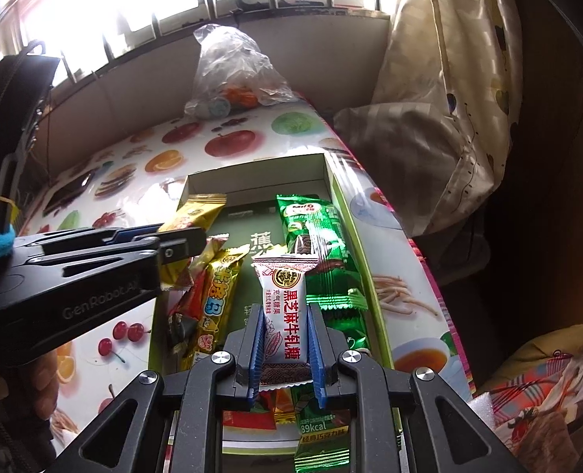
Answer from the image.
The scene depth at the spot at pixel (345, 294) is 132mm.
Between the spot at pixel (444, 240) and the spot at pixel (213, 246), the one closer to the camera is the spot at pixel (213, 246).
The spot at pixel (142, 69) and the spot at pixel (296, 241) sit about 593mm from each other.
Out of the spot at pixel (142, 69) and the spot at pixel (296, 241), the one further from the camera is the spot at pixel (142, 69).
When the spot at pixel (317, 148) and the spot at pixel (420, 198) are compared by camera distance, the farther is the spot at pixel (420, 198).
The actual distance between the spot at pixel (213, 246) and the spot at pixel (420, 198) is close to 450mm.
